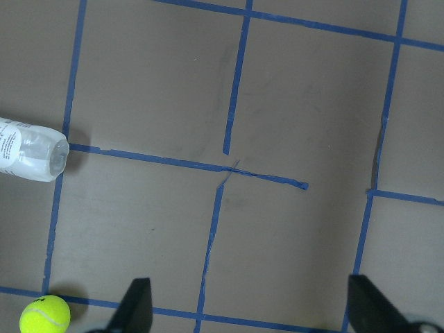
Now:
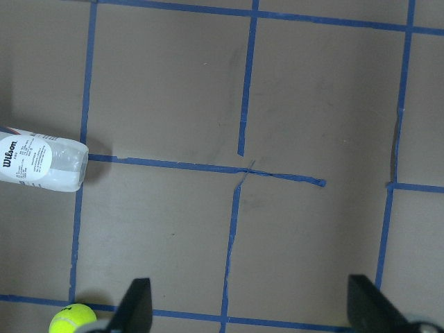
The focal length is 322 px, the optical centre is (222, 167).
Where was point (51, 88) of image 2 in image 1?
[36, 73]
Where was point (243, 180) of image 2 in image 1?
[226, 178]
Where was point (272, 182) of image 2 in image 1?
[256, 183]
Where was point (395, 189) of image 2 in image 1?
[374, 196]
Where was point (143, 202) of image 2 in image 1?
[124, 195]
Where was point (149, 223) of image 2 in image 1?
[129, 217]
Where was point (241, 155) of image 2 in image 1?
[226, 153]
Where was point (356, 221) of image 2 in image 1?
[336, 226]
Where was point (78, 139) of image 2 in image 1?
[60, 128]
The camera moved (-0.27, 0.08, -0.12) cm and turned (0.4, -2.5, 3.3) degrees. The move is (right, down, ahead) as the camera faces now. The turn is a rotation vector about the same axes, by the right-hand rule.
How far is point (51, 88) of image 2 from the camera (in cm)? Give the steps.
Match in image 1: (36, 73)
Lens distortion: small
Corrected for the turn = (36, 73) rotated by (-0.4, 2.5, -3.3) degrees = (50, 88)
Parallax in x = 50 - 51 = -1 px, too small to triangulate
Depth ≈ 49.2 cm
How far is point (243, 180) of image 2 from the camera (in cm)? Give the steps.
Match in image 1: (226, 178)
Lens distortion: small
Corrected for the turn = (226, 178) rotated by (-0.4, 2.5, -3.3) degrees = (241, 180)
Parallax in x = 241 - 243 = -2 px, too small to triangulate
Depth ≈ 50.0 cm
